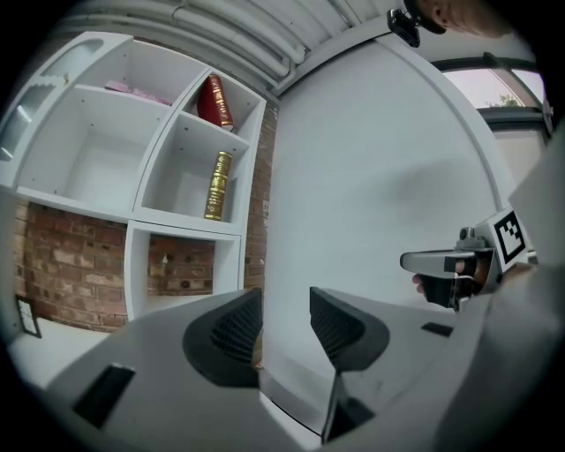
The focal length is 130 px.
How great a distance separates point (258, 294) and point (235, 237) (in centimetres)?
29.2

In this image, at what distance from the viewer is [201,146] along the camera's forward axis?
40.6 cm

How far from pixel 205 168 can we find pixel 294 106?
2.915ft

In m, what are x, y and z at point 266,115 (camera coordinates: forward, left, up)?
(0.914, 0.159, 0.904)

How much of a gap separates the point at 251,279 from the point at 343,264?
0.512 metres

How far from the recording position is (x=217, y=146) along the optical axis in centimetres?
42.2

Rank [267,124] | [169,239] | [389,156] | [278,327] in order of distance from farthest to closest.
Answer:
[267,124], [278,327], [169,239], [389,156]

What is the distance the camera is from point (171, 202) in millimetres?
424

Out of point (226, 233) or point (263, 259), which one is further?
point (263, 259)

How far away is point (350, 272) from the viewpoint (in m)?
0.452

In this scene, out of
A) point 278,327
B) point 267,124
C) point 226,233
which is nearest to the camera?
point 226,233

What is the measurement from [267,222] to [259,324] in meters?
0.751

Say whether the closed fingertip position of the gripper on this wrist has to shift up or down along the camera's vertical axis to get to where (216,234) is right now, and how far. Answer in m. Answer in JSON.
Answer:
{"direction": "up", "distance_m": 0.027}

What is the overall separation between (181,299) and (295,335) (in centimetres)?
54.8

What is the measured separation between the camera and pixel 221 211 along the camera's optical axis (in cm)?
35.3

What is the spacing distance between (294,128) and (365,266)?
934mm

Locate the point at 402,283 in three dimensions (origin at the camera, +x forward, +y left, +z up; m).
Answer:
(0.323, -0.371, -0.189)

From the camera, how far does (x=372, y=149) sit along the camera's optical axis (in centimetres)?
44.7

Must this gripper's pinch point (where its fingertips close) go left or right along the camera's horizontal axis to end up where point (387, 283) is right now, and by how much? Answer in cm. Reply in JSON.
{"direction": "right", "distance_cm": 32.7}

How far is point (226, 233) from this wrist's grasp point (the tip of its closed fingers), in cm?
29.7

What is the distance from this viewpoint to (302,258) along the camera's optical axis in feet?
2.028

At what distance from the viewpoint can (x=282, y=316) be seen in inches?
25.17

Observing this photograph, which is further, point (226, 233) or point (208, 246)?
point (208, 246)

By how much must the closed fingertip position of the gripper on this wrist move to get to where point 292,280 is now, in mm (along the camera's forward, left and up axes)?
(525, -28, -225)

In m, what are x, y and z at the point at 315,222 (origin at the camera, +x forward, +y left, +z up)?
(0.598, -0.137, 0.011)

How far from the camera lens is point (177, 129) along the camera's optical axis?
309 mm

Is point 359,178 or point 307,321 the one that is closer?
point 359,178
